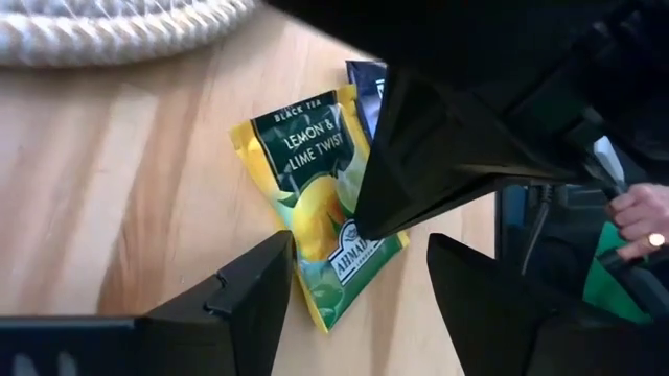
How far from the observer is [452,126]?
0.08m

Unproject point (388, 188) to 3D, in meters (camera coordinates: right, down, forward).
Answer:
(0.016, -0.001, 0.105)

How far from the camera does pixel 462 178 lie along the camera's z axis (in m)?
0.08

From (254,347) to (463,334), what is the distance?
5.1 cm

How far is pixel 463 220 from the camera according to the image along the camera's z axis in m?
0.19

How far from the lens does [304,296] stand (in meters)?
0.11

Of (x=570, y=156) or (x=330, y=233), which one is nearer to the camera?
(x=570, y=156)

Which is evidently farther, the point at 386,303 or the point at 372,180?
the point at 386,303

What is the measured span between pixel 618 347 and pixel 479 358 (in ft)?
0.12

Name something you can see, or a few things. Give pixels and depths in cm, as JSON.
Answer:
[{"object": "dark blue sachet", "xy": [364, 80], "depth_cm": 13.1}, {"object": "yellow-green lemon tea sachet", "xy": [303, 198], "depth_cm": 10.7}]

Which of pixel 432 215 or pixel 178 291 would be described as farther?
pixel 432 215

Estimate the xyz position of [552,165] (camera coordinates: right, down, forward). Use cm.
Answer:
(4.0, -0.5, 6.2)

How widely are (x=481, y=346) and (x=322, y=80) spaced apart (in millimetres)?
97

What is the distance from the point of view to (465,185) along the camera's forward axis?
0.09 metres

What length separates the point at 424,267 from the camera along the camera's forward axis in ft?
0.53

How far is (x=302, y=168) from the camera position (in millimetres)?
107

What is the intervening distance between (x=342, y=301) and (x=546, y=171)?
78 millimetres

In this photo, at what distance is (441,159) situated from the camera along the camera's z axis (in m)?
0.08
